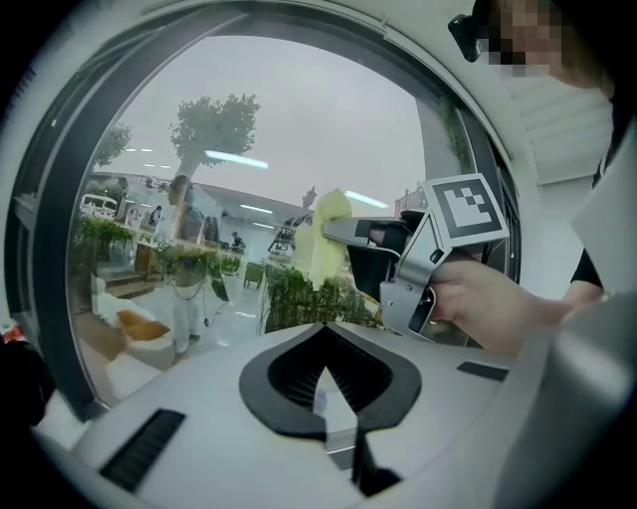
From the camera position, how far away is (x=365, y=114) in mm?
1327
